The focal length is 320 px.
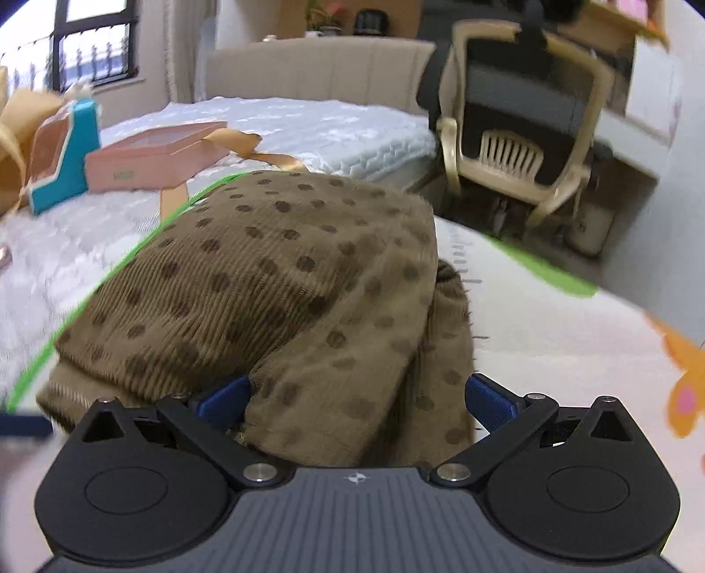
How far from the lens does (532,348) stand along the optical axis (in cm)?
19.7

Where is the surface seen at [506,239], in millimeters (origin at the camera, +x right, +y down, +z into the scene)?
(620, -250, 1273)

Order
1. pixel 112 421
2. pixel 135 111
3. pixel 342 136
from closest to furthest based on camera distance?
pixel 112 421
pixel 342 136
pixel 135 111

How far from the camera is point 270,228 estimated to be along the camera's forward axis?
6.43 inches

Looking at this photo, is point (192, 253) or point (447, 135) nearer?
point (192, 253)

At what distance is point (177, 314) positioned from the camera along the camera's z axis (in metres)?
0.13

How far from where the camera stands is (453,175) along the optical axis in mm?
947

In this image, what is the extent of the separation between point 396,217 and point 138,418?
17.2 centimetres

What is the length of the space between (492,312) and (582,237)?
5.794ft

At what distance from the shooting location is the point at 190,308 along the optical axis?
0.13 meters

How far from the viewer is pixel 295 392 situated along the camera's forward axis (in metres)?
0.12

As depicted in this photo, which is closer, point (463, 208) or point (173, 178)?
point (173, 178)

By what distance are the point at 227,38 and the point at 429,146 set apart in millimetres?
1758

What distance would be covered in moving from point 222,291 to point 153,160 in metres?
0.39

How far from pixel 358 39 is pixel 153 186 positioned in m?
1.29

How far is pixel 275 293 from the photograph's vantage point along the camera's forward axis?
0.14 meters

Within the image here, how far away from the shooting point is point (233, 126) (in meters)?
0.78

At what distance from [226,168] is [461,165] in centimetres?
74.5

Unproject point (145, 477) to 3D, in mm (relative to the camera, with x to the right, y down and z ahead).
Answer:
(-40, 34, 48)

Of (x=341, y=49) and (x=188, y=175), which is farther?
(x=341, y=49)

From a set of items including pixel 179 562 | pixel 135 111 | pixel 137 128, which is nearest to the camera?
pixel 179 562

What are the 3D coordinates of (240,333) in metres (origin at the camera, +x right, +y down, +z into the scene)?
(-0.048, 0.014, 0.132)

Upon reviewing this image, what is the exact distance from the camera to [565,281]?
0.25 m
